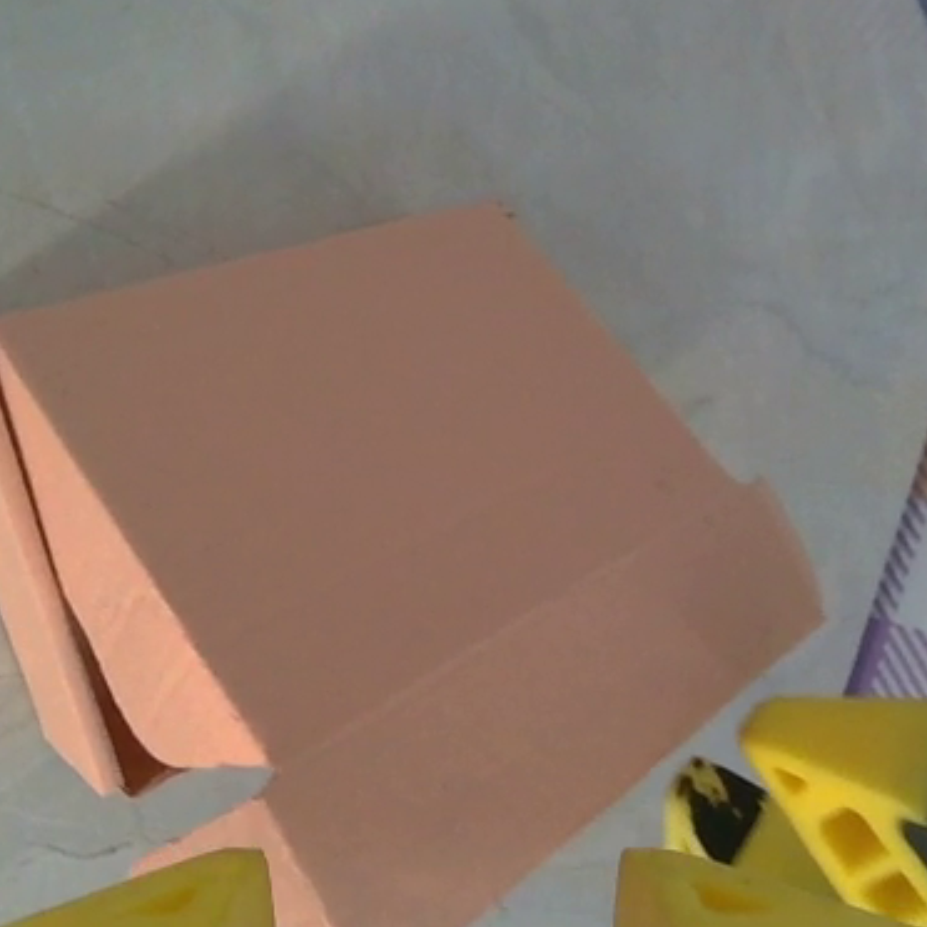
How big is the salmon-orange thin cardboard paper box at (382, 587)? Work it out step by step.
Actual span ≈ 13.8 cm
Endpoints: (128, 289), (582, 822)
Apparent span = √((582 - 128)² + (822 - 289)²) = 700 px
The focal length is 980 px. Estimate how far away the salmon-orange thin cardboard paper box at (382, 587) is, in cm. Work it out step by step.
Distance from the camera = focal length · actual span / apparent span = 980 · 13.8 / 700 = 19.3 cm
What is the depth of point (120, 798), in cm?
26.7
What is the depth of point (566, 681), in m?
0.192
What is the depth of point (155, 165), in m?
0.241
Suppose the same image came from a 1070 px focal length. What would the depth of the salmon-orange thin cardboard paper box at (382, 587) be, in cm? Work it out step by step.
Distance from the camera = focal length · actual span / apparent span = 1070 · 13.8 / 700 = 21.1 cm
